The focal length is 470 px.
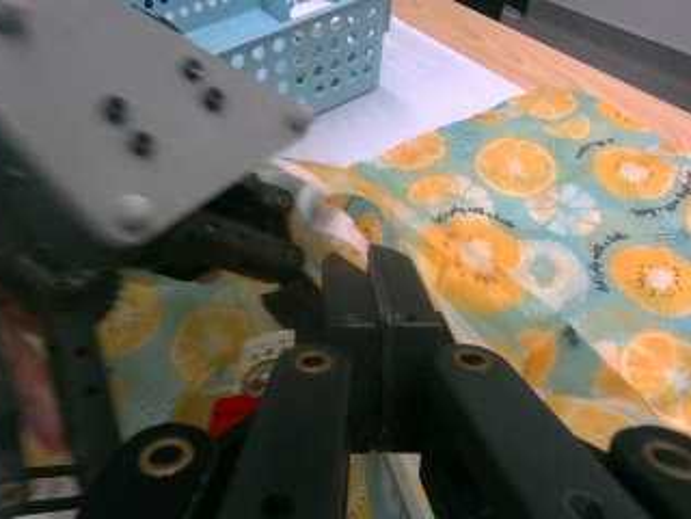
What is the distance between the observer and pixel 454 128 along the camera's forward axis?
13.33 inches

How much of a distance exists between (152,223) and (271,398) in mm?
35

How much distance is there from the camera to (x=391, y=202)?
0.983 feet

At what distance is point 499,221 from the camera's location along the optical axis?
0.950 ft

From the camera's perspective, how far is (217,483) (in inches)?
2.78

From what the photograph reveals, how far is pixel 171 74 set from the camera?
76mm

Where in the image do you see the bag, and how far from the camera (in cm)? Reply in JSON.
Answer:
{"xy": [556, 171], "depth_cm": 31.0}

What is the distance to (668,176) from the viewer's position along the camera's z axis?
11.72 inches

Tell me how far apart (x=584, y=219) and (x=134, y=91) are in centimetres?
27.8

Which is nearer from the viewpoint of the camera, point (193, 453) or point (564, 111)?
point (193, 453)

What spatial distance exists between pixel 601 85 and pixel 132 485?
0.459 m

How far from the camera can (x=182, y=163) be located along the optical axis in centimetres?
7.5

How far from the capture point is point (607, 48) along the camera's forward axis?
156.0 cm

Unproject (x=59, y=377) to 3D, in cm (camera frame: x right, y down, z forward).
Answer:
(-6.5, 2.7, 10.2)

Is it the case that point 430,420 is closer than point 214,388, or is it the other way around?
point 430,420

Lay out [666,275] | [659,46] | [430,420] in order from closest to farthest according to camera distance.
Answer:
[430,420], [666,275], [659,46]

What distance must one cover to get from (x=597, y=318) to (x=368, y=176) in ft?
0.517

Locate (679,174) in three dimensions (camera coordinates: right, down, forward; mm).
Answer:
(204, -52, 297)
